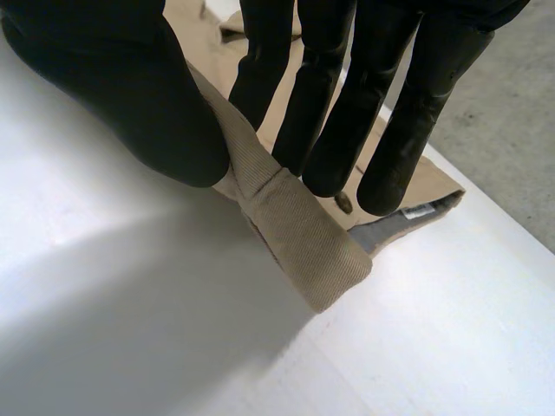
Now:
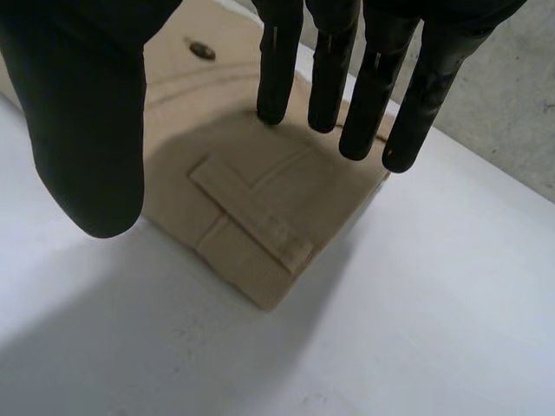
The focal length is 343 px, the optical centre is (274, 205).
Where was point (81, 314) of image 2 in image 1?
[220, 329]
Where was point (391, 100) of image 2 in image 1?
[437, 152]
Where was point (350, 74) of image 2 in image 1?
hidden
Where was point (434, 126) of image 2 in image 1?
[474, 184]
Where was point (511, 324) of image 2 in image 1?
[519, 391]
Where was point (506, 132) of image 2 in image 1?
[544, 202]
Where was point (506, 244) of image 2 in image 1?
[525, 315]
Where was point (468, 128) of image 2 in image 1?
[507, 191]
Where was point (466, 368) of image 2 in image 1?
out of view
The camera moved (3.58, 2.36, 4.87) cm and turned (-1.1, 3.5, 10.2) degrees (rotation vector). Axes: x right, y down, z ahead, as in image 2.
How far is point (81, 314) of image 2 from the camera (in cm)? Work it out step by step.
Same point in image 1: (220, 329)
Lens distortion: small
Without the rotation = (220, 329) rotated by (1.1, -3.5, -10.2) degrees = (221, 332)
Disparity in x = 221 - 81 = 140 px
Pixels from centre = 221 - 274 = -53 px
Depth = (focal length * move right - pixels from centre * move ahead) / disparity = (343 * 3.58 - (-53) * 4.87) / 140 = (1227.94 - (-258.11)) / 140 = 1486.05 / 140 = 10.6 cm
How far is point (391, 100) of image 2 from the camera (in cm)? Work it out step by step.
Same point in image 1: (437, 152)
Lens distortion: small
Without the rotation = (437, 152) rotated by (1.1, -3.5, -10.2) degrees = (401, 121)
Disparity in y = 121 - 100 = 21 px
Pixels from centre = 121 - 205 = -84 px
Depth = (focal length * move down - pixels from centre * move ahead) / disparity = (343 * 2.36 - (-84) * 4.87) / 21 = (809.48 - (-409.08)) / 21 = 1218.56 / 21 = 58.0 cm
